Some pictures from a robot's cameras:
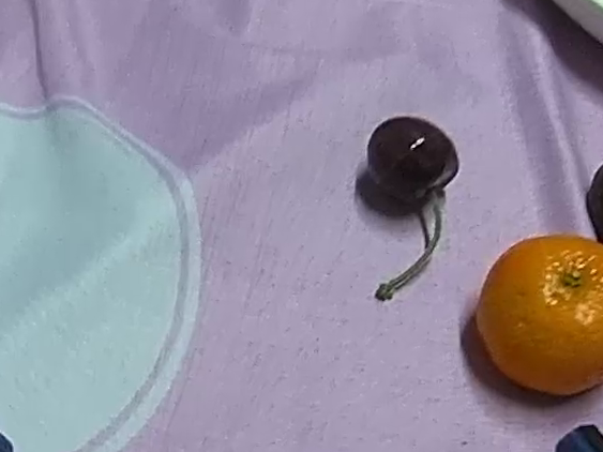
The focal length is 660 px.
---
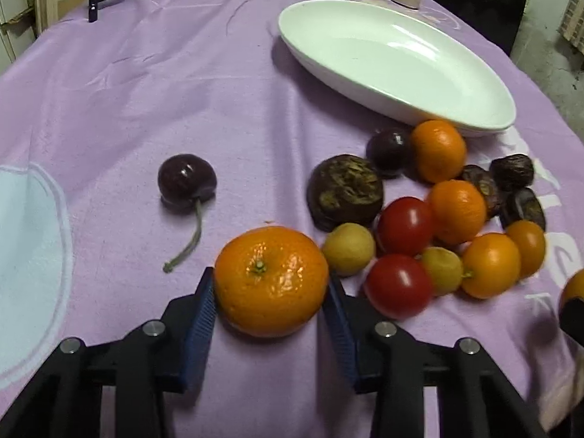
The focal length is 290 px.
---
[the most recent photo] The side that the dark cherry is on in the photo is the left.
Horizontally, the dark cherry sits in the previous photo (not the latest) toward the right.
